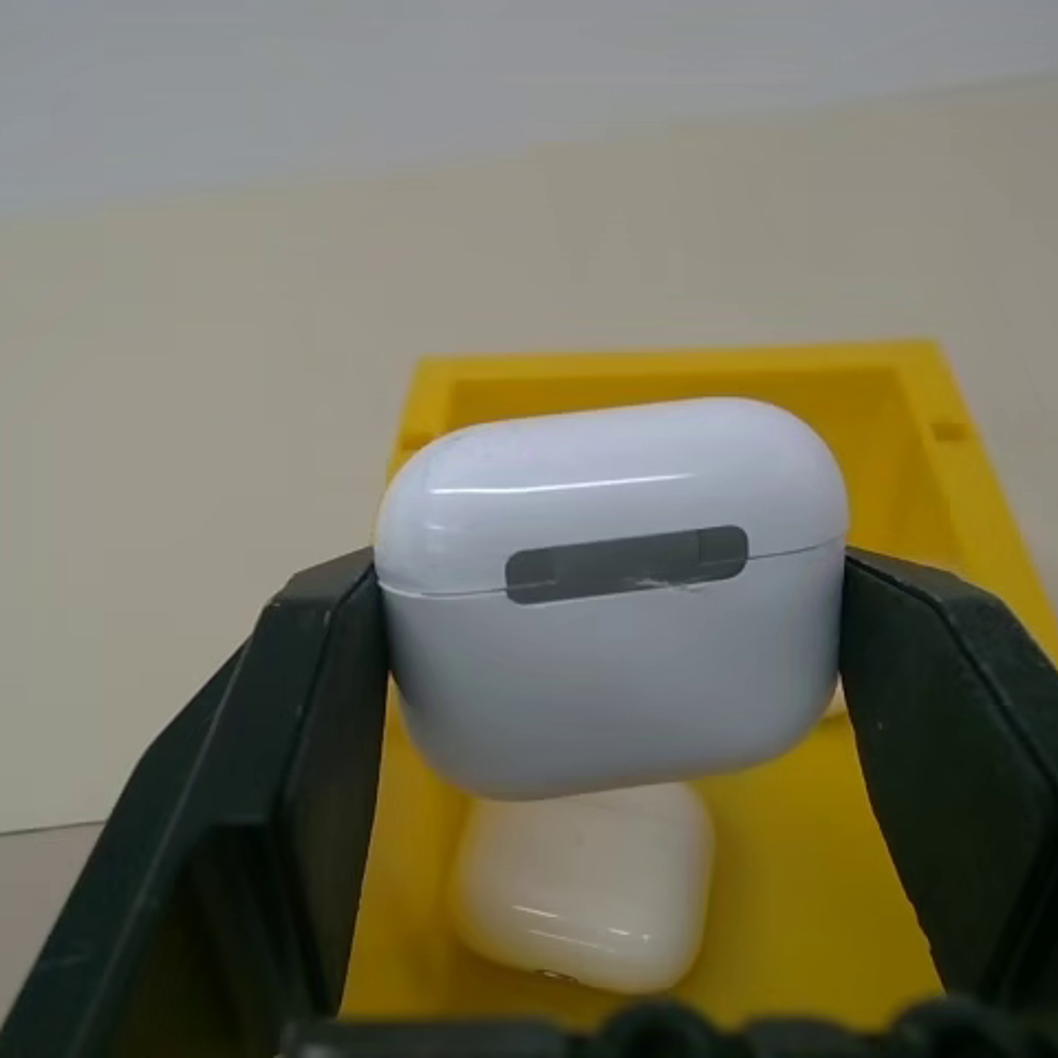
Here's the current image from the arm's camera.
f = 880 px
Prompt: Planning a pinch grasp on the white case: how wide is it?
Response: Around 47 mm

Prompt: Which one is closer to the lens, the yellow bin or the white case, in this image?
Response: The white case

